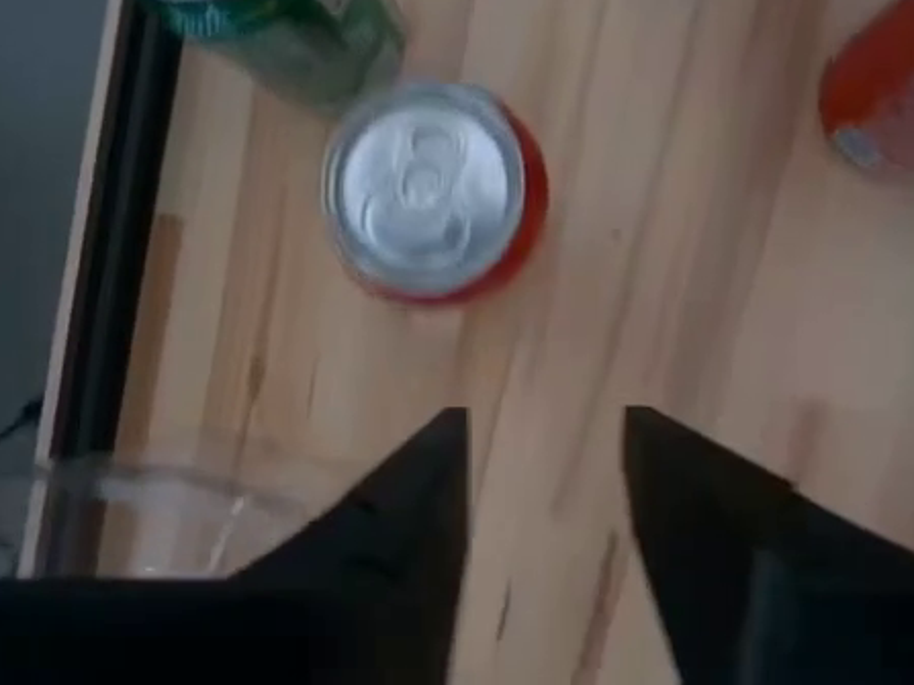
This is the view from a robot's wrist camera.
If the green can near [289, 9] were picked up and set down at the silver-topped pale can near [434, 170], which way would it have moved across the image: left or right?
Right
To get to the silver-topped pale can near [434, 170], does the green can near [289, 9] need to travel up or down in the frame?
Down
